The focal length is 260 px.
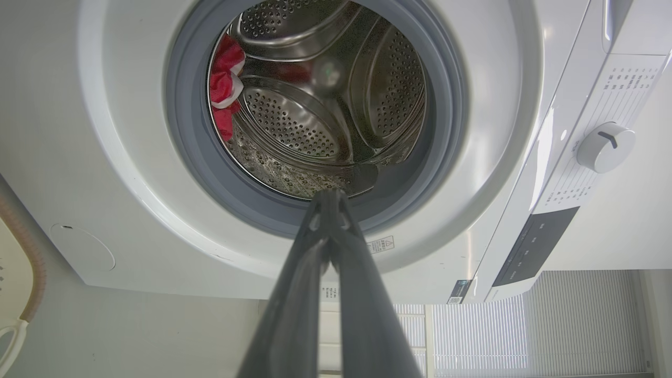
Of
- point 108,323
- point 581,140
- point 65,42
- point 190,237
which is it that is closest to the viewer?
point 65,42

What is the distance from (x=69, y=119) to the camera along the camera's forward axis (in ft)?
0.942

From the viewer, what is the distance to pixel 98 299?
1.751 ft

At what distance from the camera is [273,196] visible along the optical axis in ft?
1.403

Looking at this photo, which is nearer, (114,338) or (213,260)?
(213,260)

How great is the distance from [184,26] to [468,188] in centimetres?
37.2

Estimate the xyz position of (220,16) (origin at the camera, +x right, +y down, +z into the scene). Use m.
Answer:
(-0.110, -0.161, 0.246)

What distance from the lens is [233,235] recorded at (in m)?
0.403

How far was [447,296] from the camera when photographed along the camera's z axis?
43.3 cm

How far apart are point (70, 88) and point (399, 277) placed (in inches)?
19.09

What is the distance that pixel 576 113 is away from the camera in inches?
10.63

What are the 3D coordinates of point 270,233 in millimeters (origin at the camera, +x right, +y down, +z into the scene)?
(-97, 78, 395)

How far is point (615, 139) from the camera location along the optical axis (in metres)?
0.269

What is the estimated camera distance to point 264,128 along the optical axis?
2.317ft

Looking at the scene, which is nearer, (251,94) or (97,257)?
(97,257)

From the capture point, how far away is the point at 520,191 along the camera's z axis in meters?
0.320

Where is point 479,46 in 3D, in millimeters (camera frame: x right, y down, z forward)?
(143, -134, 252)

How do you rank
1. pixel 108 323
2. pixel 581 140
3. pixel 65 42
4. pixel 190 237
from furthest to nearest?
pixel 108 323 → pixel 190 237 → pixel 581 140 → pixel 65 42

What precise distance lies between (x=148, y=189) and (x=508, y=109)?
0.462 meters

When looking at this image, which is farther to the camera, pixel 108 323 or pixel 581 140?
pixel 108 323

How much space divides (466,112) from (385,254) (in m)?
0.238

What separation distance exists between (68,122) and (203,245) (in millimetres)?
226

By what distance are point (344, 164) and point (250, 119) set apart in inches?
11.38
